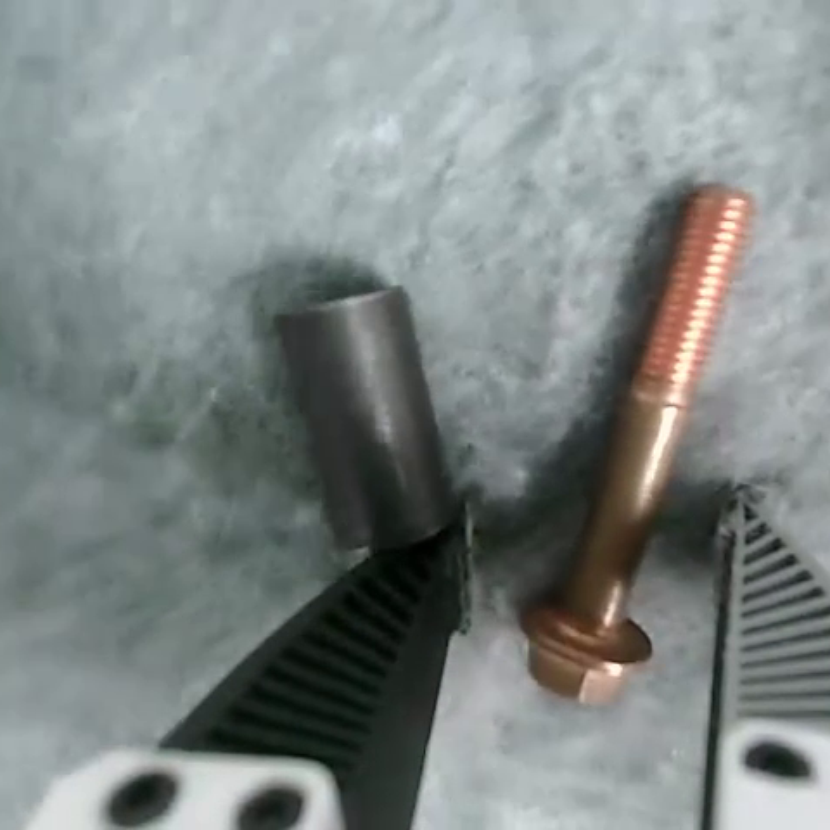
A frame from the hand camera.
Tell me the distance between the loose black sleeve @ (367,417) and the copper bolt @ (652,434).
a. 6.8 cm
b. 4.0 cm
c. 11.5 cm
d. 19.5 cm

b. 4.0 cm

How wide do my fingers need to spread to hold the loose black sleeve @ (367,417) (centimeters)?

1.8 cm

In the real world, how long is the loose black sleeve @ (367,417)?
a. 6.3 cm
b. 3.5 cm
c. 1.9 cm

b. 3.5 cm

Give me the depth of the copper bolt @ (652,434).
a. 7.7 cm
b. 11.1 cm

b. 11.1 cm

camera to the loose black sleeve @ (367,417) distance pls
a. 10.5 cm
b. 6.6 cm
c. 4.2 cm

a. 10.5 cm

